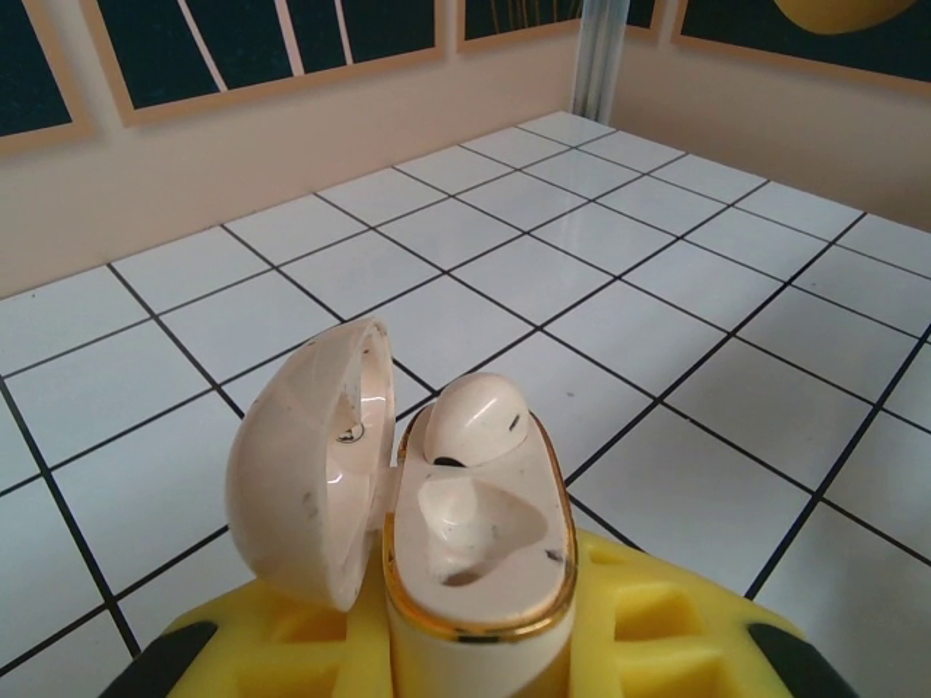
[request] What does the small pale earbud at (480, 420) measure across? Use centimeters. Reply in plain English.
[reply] The width of the small pale earbud at (480, 420) is 1.5 centimeters.
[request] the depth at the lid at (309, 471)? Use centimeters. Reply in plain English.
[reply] Measured from the camera, the lid at (309, 471) is 6.5 centimeters away.
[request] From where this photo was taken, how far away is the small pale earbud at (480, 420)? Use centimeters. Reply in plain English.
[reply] The small pale earbud at (480, 420) sits 8.2 centimeters from the camera.
